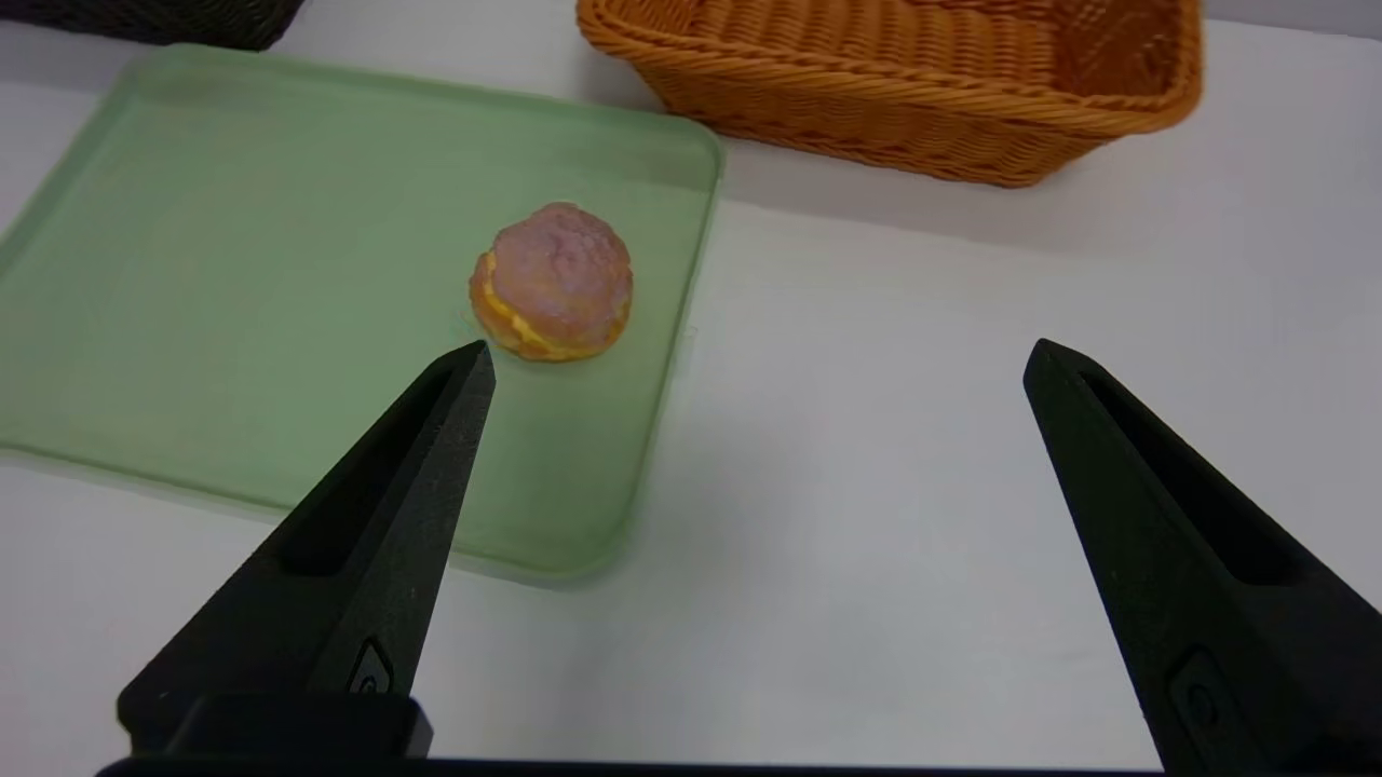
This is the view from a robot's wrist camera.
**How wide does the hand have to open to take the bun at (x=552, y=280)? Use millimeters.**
79

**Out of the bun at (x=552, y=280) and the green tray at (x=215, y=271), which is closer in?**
bun

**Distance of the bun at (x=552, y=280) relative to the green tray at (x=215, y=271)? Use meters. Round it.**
0.21

